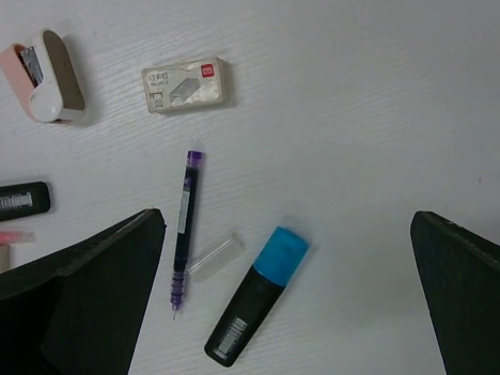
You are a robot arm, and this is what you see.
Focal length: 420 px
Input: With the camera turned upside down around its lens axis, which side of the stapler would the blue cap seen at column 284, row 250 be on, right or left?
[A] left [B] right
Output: [A]
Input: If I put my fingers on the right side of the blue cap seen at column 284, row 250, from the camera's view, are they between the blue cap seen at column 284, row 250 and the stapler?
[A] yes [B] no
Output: [B]
